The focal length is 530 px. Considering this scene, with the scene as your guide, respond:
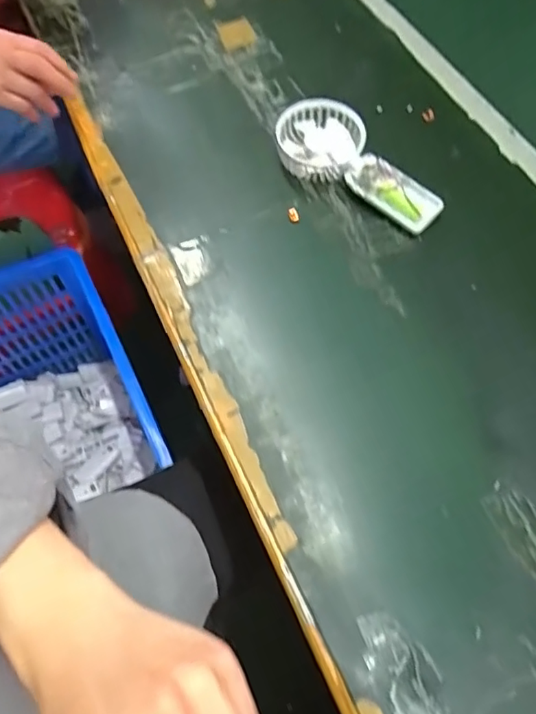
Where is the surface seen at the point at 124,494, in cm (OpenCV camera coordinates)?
(-14.4, 13.7, 53.3)

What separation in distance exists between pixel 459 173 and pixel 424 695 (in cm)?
47.0

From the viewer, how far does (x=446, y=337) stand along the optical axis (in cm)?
49.3

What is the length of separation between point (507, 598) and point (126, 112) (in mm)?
643

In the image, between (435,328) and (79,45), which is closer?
(435,328)

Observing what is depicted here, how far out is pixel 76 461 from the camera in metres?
1.005

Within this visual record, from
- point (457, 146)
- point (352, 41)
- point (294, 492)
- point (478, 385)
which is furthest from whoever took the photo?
point (352, 41)

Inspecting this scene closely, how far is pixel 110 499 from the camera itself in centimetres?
52.7

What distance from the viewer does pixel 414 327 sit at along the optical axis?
0.495 m

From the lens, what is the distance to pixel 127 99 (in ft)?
2.133

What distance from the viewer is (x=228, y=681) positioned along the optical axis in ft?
0.693

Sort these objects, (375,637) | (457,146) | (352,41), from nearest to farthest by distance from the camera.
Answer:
(375,637) < (457,146) < (352,41)

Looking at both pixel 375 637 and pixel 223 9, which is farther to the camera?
pixel 223 9

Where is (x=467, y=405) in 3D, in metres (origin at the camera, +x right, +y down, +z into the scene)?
(0.181, 0.044, 0.483)

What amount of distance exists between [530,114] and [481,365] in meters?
1.039

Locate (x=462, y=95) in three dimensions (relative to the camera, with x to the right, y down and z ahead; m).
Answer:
(0.221, -0.297, 0.605)

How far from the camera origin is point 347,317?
1.661 feet

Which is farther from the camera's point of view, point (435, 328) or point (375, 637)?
point (435, 328)

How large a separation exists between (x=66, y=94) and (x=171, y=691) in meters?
0.571

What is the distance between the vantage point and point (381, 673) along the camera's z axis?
355mm

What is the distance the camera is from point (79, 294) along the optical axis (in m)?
0.996

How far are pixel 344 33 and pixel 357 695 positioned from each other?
71.0cm

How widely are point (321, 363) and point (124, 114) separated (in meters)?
0.402
